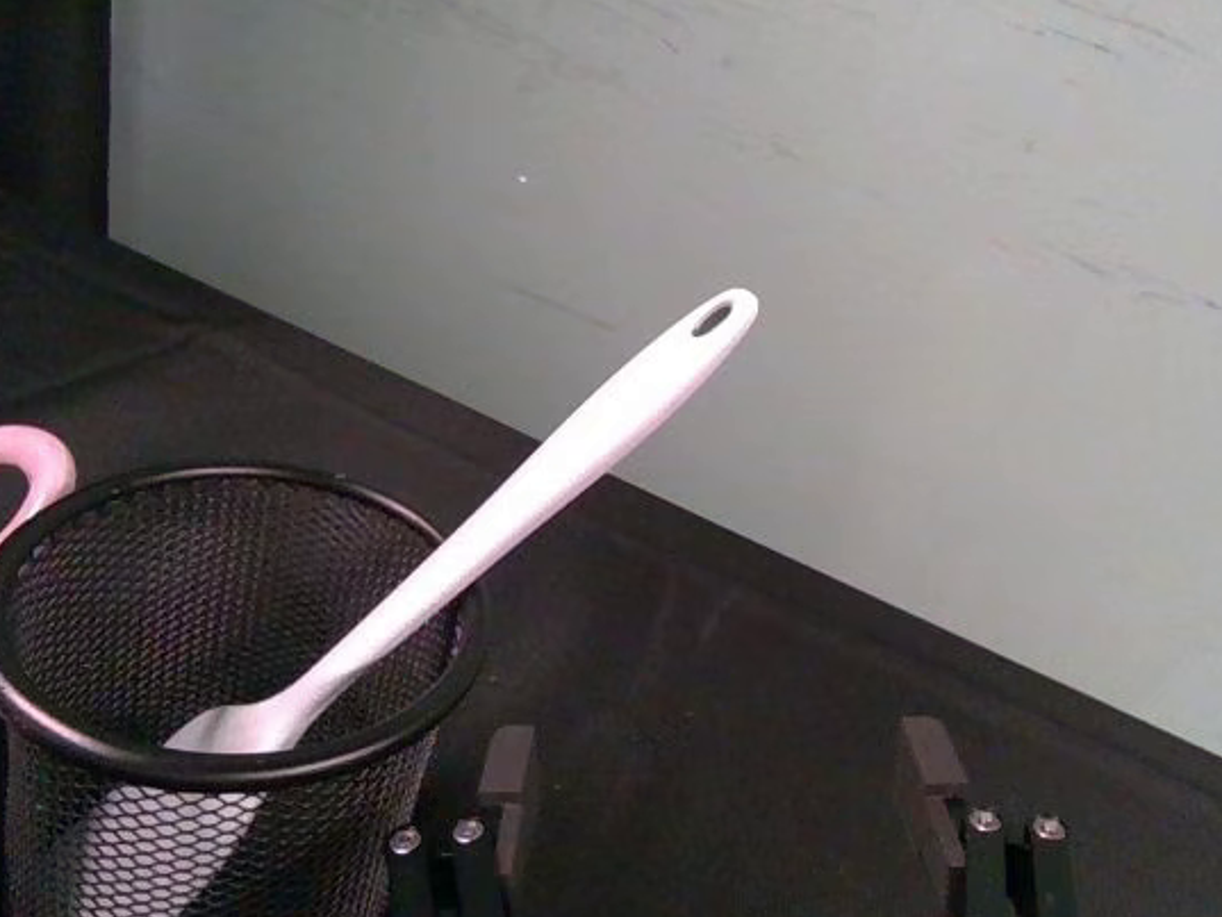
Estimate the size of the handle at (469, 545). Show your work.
Physical size ~ 13.8 cm
Endpoints: (298, 696), (754, 297)
Apparent size = sqrt((754 - 298)**2 + (696 - 297)**2) = 606 px
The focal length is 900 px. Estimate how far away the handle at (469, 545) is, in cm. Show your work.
Distance from the camera = focal length * physical size / apparent size = 900 * 13.8 / 606 = 20.5 cm
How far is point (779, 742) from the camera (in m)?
0.326
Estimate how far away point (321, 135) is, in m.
0.773
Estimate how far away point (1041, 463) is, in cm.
68.9
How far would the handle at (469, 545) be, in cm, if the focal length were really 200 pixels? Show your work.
Distance from the camera = focal length * physical size / apparent size = 200 * 13.8 / 606 = 4.6 cm
